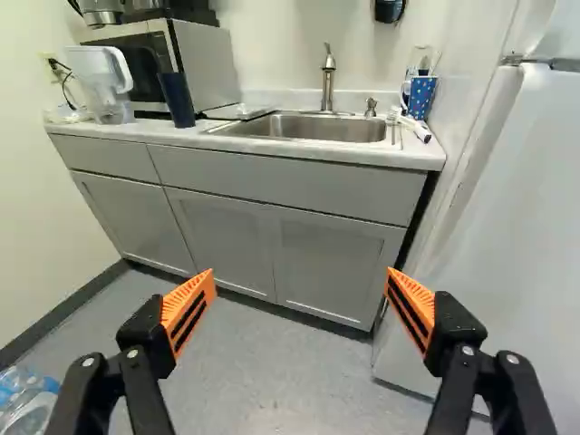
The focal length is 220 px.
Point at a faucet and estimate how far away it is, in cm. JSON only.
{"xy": [328, 77], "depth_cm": 90.8}
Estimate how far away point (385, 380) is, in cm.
77.5
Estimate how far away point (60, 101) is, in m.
0.90
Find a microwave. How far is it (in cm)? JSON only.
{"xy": [204, 65], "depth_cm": 87.1}
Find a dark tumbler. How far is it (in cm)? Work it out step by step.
Position in the image: (176, 98)
Opposite edges: (166, 103), (189, 96)
Size in pixels = √((189 − 166)² + (103 − 96)²) = 24 px
True size ≈ 8.0 cm
Distance = focal length × true size ÷ size in pixels = 220 × 8.0 ÷ 24 = 73.3 cm
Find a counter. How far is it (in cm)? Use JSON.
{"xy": [299, 149], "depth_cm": 58.0}
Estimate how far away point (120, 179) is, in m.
0.88
